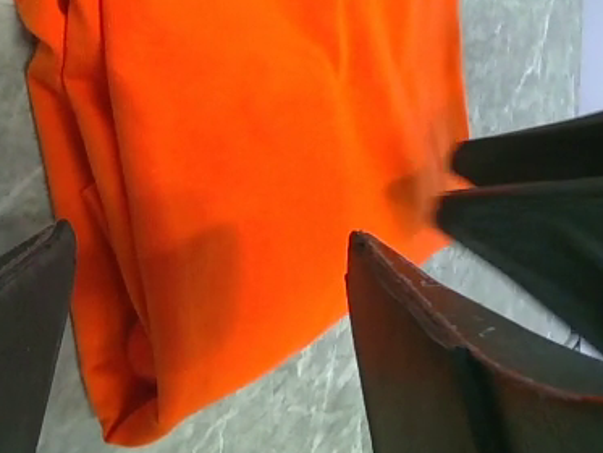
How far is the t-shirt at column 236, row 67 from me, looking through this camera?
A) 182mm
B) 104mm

A

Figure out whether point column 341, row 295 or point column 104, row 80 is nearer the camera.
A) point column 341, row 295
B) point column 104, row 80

B

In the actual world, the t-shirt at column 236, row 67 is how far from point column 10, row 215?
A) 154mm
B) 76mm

B

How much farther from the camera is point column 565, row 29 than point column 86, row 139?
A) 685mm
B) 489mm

B

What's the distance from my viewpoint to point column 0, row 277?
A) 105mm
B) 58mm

A

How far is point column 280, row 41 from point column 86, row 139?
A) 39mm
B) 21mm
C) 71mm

C

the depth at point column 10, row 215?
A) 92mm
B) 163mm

B

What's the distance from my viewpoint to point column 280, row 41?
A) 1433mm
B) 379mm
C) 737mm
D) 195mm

D

